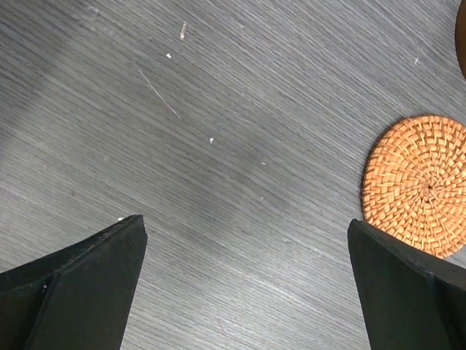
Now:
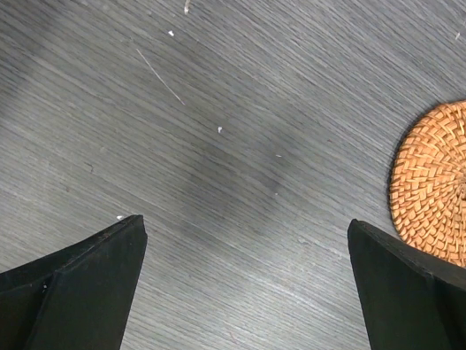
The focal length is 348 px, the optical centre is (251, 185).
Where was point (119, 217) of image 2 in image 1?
[120, 218]
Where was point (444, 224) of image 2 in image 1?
[410, 224]
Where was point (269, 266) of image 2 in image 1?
[256, 263]
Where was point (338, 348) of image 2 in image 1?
[319, 339]
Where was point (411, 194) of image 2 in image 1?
[381, 197]
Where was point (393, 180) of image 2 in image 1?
[365, 185]
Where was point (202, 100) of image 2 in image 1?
[195, 114]
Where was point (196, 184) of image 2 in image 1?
[190, 189]
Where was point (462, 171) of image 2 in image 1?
[424, 177]
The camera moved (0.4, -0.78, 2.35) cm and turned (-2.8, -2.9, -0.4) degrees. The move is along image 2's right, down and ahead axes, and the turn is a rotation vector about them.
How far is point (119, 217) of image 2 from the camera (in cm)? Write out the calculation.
Match in image 1: (120, 218)
Lens distortion: small
With the camera's turn undone = (120, 218) rotated by (2.8, 2.9, 0.4) degrees = (140, 200)
Disparity in x = 140 − 119 = 21 px
Pixels from centre = 140 − 251 = -111 px
Depth = (focal length × move right − pixels from centre × move ahead) / disparity = (348 × 0.4 − (-111) × 2.35) / 21 = (139.2 − (-260.85)) / 21 = 400.05 / 21 = 19.1 cm
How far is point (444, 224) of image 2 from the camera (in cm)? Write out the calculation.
Match in image 1: (410, 224)
Lens distortion: small
With the camera's turn undone = (410, 224) rotated by (2.8, 2.9, 0.4) degrees = (431, 209)
Disparity in y = 209 − 224 = -15 px
Pixels from centre = 209 − 185 = 24 px
Depth = (focal length × move down − pixels from centre × move ahead) / disparity = (348 × (-0.78) − 24 × 2.35) / (-15) = (-271.44 − 56.4) / (-15) = -327.84 / (-15) = 21.9 cm
